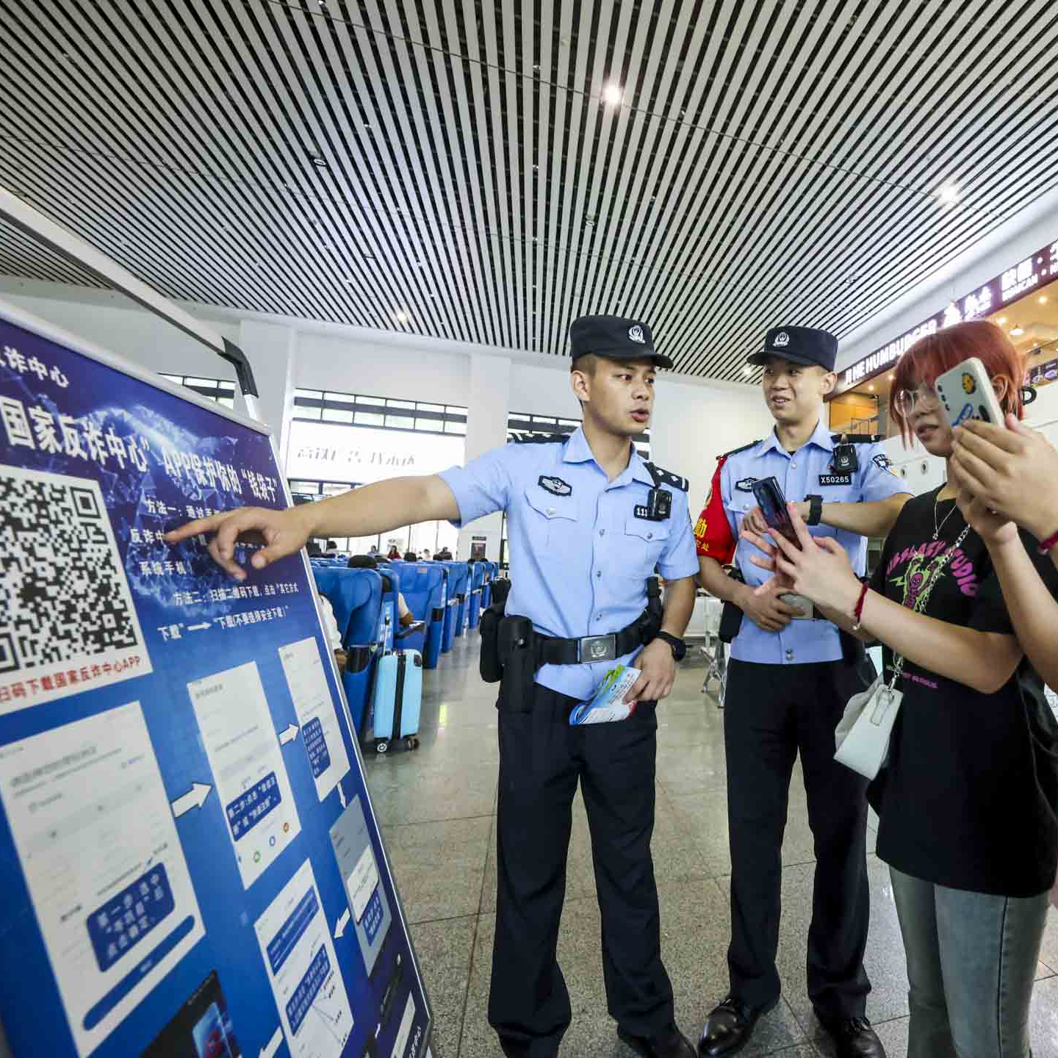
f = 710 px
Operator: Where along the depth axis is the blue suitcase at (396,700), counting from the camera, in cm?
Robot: 312.4 cm
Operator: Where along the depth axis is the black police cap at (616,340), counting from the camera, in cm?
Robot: 150.7 cm
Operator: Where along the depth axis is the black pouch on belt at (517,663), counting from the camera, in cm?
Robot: 137.4 cm
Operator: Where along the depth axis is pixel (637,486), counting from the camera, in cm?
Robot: 154.1 cm
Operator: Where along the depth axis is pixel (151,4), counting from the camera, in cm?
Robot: 379.0 cm
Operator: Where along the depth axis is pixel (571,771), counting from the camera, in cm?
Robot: 139.7 cm
